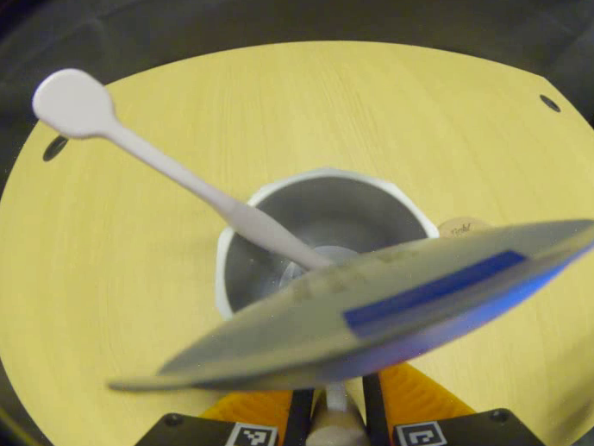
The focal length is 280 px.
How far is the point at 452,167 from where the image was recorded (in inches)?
8.63

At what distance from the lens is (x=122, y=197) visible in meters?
0.22

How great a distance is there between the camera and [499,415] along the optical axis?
2.04 inches

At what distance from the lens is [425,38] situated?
318 mm

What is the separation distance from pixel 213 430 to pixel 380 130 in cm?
27.2

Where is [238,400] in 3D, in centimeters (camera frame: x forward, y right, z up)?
(8.9, -2.7, -8.1)

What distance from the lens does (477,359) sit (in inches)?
5.75

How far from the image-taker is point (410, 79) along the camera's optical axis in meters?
0.28

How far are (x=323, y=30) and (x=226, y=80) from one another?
179 millimetres

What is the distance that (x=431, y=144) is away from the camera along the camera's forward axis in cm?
23.2

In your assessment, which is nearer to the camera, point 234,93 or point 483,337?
point 483,337

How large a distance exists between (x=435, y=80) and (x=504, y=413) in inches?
15.26

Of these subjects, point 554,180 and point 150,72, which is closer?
point 554,180

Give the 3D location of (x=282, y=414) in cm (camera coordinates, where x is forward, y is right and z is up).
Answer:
(8.0, -0.8, -8.1)

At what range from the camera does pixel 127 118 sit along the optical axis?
276 mm

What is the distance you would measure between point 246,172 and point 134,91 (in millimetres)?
274

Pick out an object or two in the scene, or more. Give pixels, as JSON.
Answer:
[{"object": "cup", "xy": [260, 266]}, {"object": "leaning toothbrush", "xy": [157, 163]}]
